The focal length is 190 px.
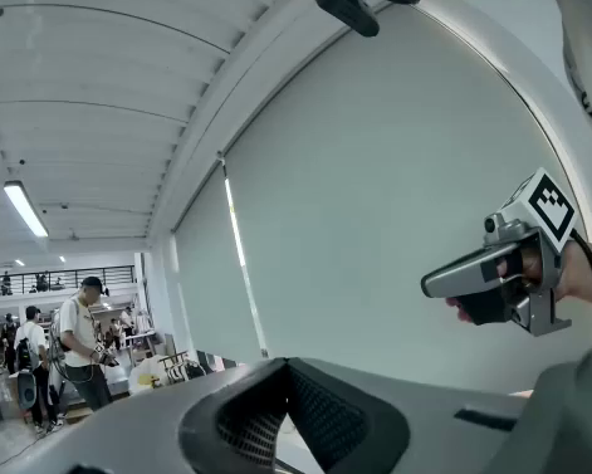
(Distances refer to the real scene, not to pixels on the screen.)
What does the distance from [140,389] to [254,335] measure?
254.5 cm

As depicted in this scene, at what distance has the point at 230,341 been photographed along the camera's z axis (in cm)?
153.4

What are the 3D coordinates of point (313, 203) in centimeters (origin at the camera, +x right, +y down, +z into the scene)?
(9.5, -18.4, 102.8)

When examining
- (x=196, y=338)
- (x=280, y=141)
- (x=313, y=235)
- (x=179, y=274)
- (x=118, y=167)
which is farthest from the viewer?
(x=179, y=274)

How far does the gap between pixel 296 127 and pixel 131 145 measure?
1.64m

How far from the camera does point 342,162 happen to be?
0.92 meters

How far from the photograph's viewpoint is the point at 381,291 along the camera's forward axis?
0.77 metres

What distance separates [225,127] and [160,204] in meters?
1.57

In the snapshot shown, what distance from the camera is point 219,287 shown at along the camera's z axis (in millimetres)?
1665

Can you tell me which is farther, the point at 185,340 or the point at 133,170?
the point at 185,340

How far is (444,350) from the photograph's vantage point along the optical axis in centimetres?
56.2

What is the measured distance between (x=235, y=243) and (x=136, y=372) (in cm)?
306.2

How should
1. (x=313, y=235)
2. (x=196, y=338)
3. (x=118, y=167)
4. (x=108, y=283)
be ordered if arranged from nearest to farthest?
(x=313, y=235)
(x=118, y=167)
(x=196, y=338)
(x=108, y=283)

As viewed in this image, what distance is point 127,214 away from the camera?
7.750ft

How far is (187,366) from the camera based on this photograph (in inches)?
55.42

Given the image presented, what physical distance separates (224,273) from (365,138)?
146.0 centimetres

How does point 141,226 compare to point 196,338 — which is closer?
point 196,338

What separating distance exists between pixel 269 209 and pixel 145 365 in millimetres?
3442

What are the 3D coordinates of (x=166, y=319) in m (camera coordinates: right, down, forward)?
(-2.132, 1.319, 2.515)

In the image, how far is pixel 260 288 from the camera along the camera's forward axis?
1.28 meters

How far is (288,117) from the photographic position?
1.18 m

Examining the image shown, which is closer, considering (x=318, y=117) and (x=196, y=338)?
(x=318, y=117)

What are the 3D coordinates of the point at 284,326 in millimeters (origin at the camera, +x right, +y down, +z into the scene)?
(-68, 568, 1118)
